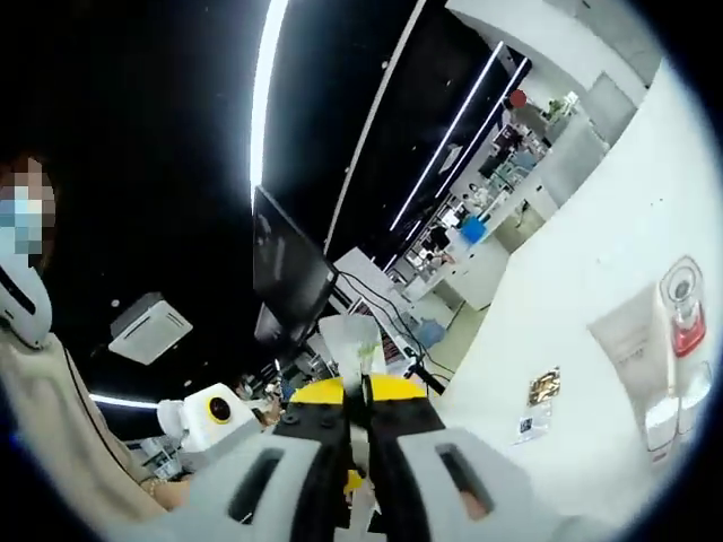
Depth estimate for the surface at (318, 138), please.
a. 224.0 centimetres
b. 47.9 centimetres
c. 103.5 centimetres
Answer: a.
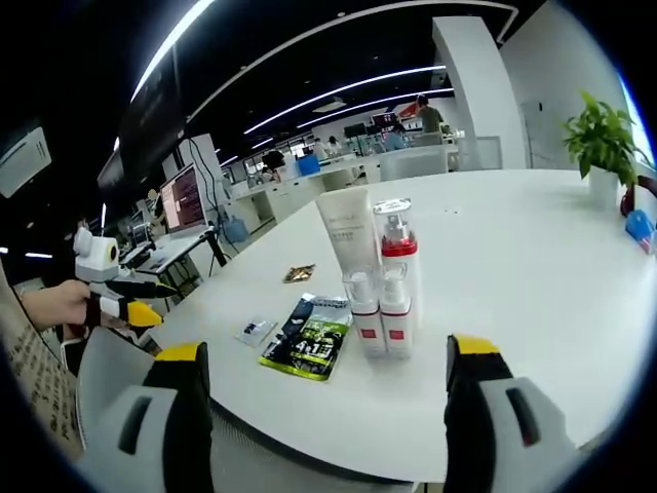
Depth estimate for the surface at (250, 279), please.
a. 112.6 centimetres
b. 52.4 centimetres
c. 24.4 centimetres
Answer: b.
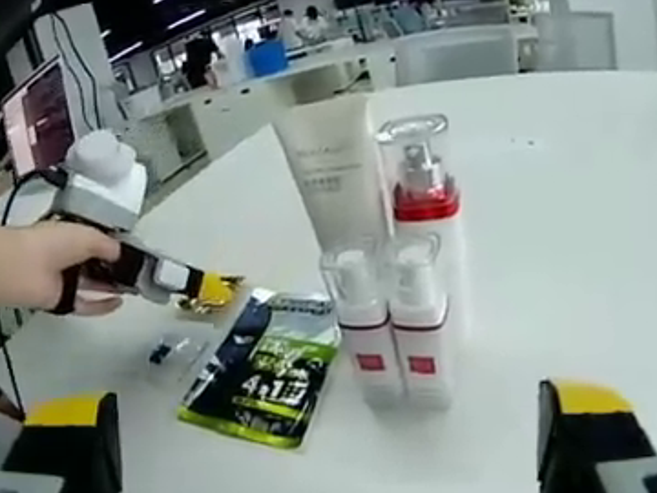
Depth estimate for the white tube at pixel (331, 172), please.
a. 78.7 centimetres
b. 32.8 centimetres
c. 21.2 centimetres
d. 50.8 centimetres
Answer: c.
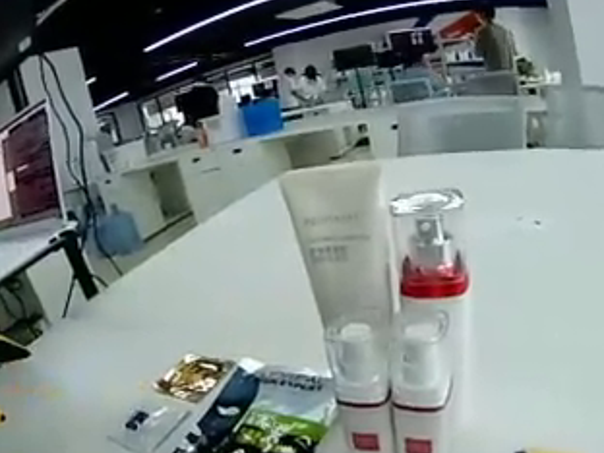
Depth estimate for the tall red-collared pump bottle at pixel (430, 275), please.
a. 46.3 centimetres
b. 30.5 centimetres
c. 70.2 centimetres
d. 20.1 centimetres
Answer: d.
